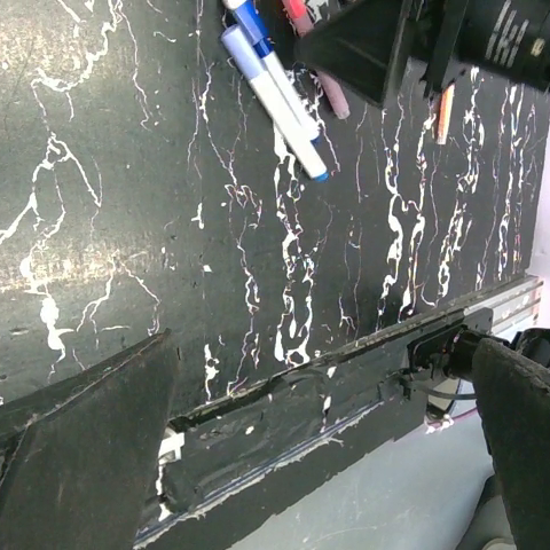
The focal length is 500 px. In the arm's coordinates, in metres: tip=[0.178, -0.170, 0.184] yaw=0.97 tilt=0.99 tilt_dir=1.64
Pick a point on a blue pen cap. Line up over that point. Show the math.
Blue pen cap: at (235, 40)
Going straight down, the gripper lands at: (73, 248)
Error right in the picture ≈ 0.108 m
Error up in the picture ≈ 0.107 m
Picture right, in the arm's axes = (cos(yaw), sin(yaw)) = (cos(0.97), sin(0.97)) = (0.565, 0.825)
Picture up, in the arm's axes = (-sin(yaw), cos(yaw)) = (-0.825, 0.565)
Move = error right × picture right + error up × picture up = 0.108 × (0.565, 0.825) + 0.107 × (-0.825, 0.565) = (-0.027, 0.150) m
Target = tip + move = (0.178, -0.170) + (-0.027, 0.150) = (0.151, -0.020) m
Length of the move = √((-0.027)² + 0.150²) = 0.152 m
Lined up before moving (within 0.02 m)? 0.152 ≥ 0.02, so no
